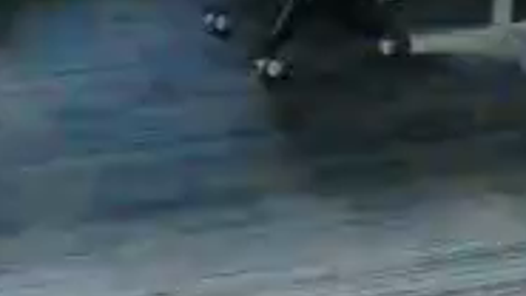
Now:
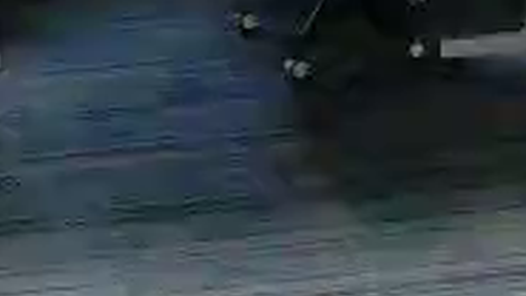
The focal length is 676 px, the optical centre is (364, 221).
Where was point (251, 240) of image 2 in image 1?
[231, 231]
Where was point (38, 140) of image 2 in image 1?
[15, 142]
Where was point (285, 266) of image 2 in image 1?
[265, 254]
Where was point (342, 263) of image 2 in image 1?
[320, 250]
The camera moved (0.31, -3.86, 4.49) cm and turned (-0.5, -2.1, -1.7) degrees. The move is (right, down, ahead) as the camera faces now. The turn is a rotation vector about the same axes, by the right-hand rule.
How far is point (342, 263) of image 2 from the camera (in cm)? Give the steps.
Same point in image 1: (320, 250)
Lens distortion: small
With the camera's turn undone = (320, 250) rotated by (0.5, 2.1, 1.7) degrees = (344, 243)
Shift in y = 243 - 263 = -20 px
Pixels from centre = 243 - 221 = 22 px
Depth = (focal length × move down - pixels from centre × move ahead) / shift = (676 × (-3.86) - 22 × 4.49) / (-20) = (-2609.36 - 98.78) / (-20) = -2708.14 / (-20) = 135.4 cm
